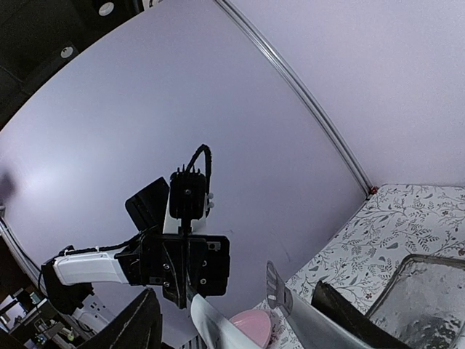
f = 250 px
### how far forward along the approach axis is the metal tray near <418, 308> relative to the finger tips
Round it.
about 0.10 m

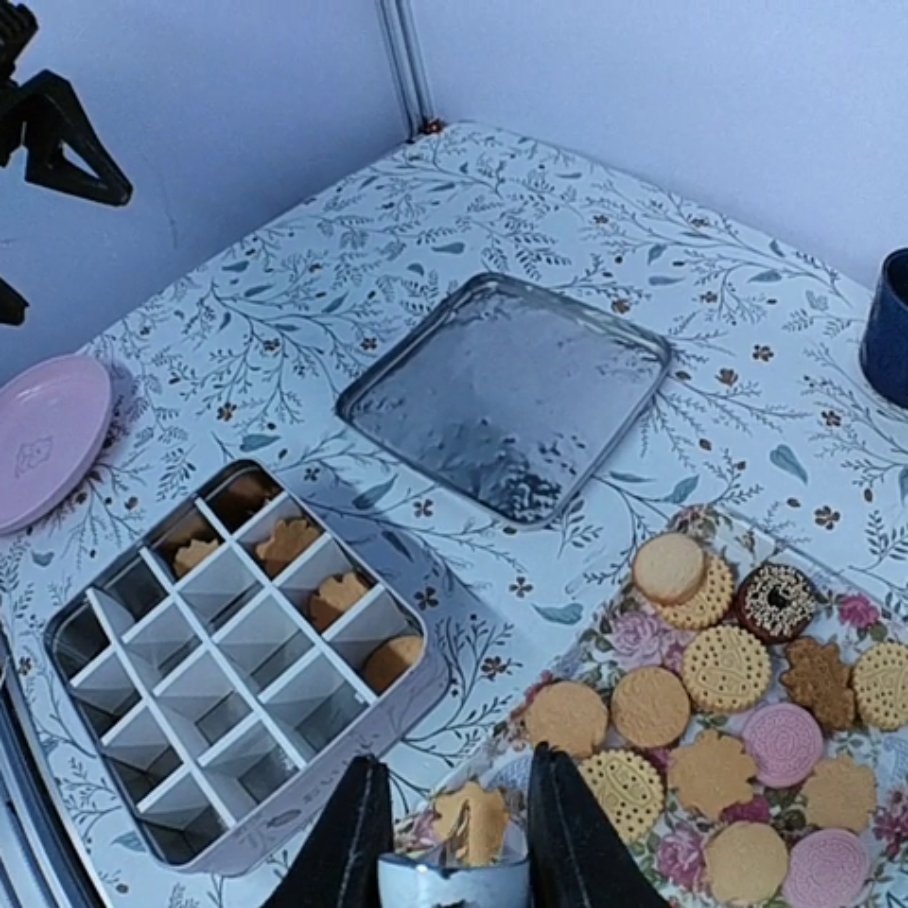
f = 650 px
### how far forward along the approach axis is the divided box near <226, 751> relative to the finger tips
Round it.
about 0.13 m

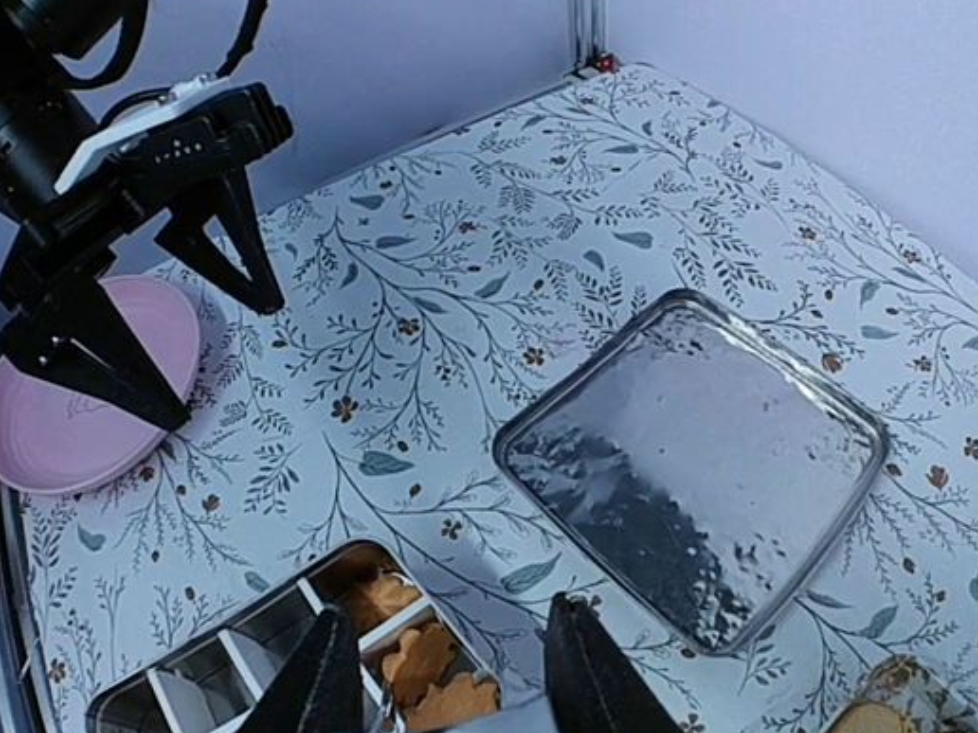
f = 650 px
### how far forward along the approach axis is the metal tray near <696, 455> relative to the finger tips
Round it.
about 0.21 m

